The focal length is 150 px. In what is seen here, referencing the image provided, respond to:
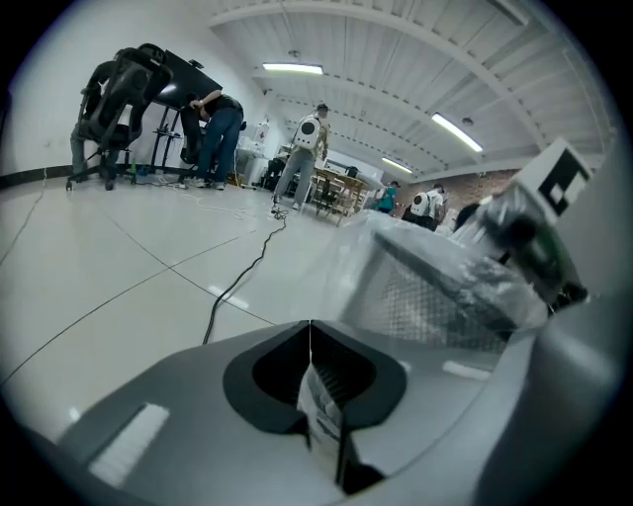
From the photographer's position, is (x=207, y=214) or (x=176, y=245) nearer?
(x=176, y=245)

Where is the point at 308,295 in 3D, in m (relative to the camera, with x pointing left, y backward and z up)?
(0.016, -0.449, -0.141)

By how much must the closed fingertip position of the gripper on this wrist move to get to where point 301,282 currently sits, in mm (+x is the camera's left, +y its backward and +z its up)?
(50, -396, -56)

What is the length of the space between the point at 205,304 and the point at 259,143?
3.17 m

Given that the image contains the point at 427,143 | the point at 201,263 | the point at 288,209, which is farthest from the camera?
the point at 427,143

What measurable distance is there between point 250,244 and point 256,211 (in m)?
0.71

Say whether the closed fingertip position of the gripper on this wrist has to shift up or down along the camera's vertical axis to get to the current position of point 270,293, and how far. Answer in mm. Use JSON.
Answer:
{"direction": "down", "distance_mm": 65}

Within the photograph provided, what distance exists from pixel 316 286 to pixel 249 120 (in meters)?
4.58

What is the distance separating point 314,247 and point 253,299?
57.6 centimetres

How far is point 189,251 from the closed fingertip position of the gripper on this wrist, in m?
0.52

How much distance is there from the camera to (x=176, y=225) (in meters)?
0.51

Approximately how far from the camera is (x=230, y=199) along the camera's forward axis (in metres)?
1.36

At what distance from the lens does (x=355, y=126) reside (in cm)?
368.5

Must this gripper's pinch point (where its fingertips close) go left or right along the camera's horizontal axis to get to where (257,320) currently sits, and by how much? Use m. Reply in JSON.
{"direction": "left", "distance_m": 0.130}

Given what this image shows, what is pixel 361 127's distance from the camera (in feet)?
11.87

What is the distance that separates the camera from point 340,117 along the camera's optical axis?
346.1 centimetres

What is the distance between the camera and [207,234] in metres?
0.55

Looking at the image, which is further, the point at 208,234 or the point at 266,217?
the point at 266,217

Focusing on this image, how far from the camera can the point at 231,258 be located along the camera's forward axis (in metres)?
0.48

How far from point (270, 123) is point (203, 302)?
5.35 m

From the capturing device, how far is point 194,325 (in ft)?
0.73

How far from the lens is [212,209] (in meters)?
0.88

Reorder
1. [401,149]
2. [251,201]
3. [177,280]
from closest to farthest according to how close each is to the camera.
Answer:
[177,280] → [251,201] → [401,149]

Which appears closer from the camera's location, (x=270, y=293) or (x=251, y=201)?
(x=270, y=293)

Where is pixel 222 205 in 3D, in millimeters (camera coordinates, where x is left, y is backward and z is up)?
(718, -1045, 359)

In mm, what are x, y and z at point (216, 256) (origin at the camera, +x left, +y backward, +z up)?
(324, -448, -20)

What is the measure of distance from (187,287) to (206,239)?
0.28 metres
